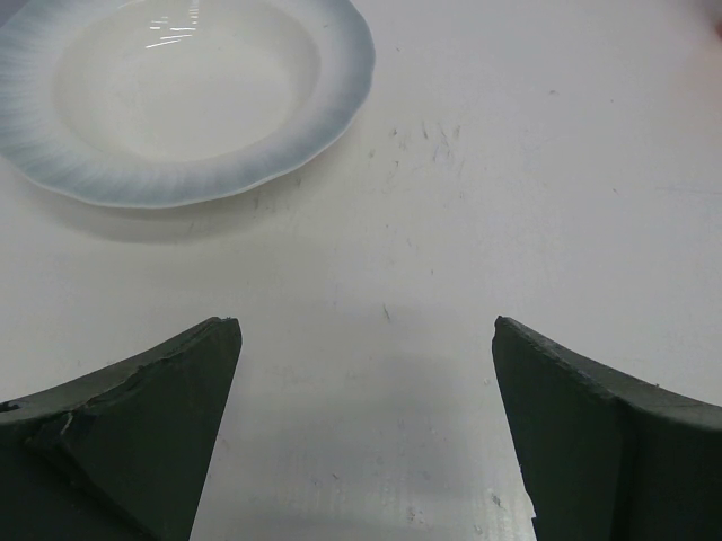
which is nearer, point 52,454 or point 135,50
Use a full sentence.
Between point 52,454 and point 135,50, the one more in the foreground is point 52,454.

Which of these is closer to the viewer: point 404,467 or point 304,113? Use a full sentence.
Of point 404,467 and point 304,113, nearest the camera position is point 404,467.

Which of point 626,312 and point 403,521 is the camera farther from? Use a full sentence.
Checking point 626,312 against point 403,521, the farther from the camera turns out to be point 626,312.

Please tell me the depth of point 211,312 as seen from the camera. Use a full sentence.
The distance between the lens and point 211,312 is 21.1cm.

